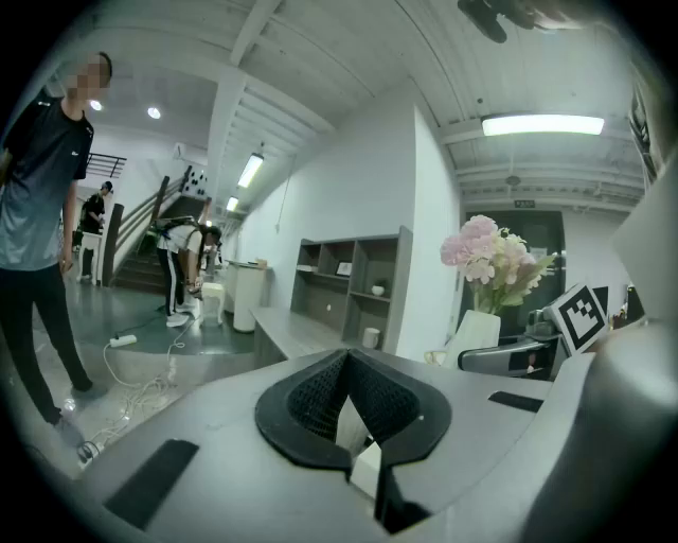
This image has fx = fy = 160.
Depth estimate for the spot at pixel (x=388, y=137), please.
Options: 138 centimeters | 204 centimeters | 93 centimeters
Answer: 93 centimeters
I'm trying to figure out if the spot at pixel (x=295, y=310) or the spot at pixel (x=272, y=237) is closer to the camera. Which?
Options: the spot at pixel (x=295, y=310) | the spot at pixel (x=272, y=237)
Answer: the spot at pixel (x=295, y=310)
Please give distance of the spot at pixel (x=242, y=198) from the spot at pixel (x=295, y=310).
Options: 1887 centimeters | 1173 centimeters | 729 centimeters | 453 centimeters
Answer: 453 centimeters
